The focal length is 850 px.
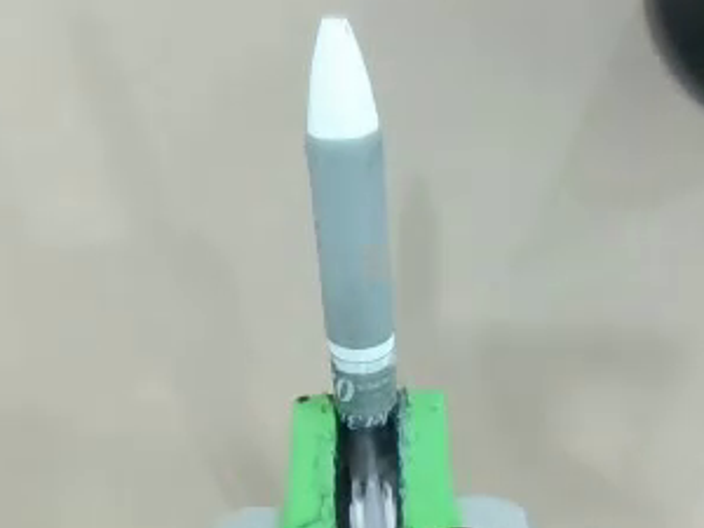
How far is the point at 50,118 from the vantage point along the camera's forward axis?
0.25 metres

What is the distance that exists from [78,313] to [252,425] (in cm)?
6.1

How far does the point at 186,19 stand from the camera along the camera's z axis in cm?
24.4

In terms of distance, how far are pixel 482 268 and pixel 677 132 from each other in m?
0.07

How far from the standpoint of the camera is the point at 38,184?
24.5 centimetres

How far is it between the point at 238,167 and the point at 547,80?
9.1 centimetres

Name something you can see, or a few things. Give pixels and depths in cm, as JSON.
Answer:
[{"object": "silver-white pen", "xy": [355, 198], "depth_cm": 11.7}]

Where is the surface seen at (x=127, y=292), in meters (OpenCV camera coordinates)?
(-0.064, 0.008, 0.239)

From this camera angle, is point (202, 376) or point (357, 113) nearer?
point (357, 113)

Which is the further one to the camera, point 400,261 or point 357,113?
point 400,261

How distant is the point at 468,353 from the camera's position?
22.8 centimetres

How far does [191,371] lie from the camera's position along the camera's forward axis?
0.772 feet

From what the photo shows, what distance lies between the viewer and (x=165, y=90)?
0.24 metres

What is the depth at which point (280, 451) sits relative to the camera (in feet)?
0.76

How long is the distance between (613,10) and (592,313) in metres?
0.09

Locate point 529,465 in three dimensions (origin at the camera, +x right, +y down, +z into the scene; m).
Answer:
(0.048, 0.055, 0.224)

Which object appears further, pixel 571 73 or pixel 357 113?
pixel 571 73

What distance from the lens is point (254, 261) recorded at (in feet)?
0.77
